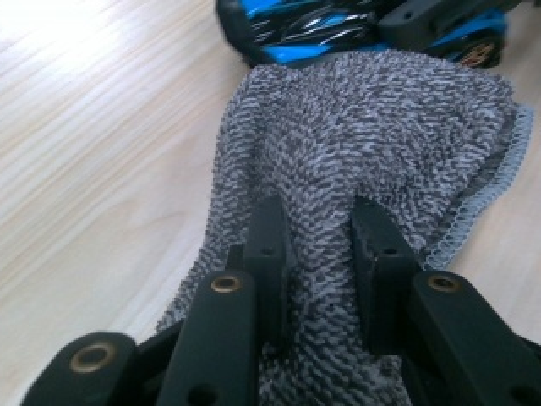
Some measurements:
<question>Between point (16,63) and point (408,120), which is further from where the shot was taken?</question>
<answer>point (16,63)</answer>
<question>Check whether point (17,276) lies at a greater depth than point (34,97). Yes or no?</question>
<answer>no</answer>
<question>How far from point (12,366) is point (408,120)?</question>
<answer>15.5cm</answer>
